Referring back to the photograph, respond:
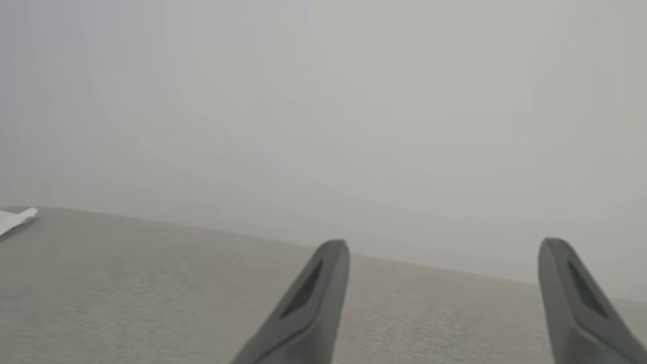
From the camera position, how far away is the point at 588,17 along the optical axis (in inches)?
15.36

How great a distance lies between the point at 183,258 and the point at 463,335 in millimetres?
281

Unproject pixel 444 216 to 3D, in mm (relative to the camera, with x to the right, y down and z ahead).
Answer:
(142, 42, 535)

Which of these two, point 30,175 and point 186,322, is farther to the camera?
point 30,175

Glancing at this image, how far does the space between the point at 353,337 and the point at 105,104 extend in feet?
1.650

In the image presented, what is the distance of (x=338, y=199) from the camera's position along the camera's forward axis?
58.5 centimetres

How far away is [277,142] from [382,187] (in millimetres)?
140

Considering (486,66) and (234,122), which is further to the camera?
(234,122)

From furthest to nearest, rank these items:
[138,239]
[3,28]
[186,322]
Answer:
[3,28] → [138,239] → [186,322]

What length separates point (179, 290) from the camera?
1.393ft

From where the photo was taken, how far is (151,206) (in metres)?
0.719

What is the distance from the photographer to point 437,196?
52.9cm

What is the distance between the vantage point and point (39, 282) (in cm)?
47.7

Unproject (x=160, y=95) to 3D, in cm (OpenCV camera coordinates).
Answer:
(-19.8, -10.8, 63.4)

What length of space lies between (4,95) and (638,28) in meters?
0.814

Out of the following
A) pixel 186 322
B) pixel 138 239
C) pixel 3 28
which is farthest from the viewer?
pixel 3 28

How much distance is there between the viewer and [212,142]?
2.071 ft

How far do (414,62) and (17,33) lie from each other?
0.538 metres

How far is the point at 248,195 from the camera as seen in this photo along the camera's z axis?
0.640 m

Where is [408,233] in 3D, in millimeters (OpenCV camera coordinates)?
(103, 64, 564)

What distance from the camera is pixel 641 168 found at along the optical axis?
419mm

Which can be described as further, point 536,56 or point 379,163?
point 379,163

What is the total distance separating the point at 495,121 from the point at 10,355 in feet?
1.468
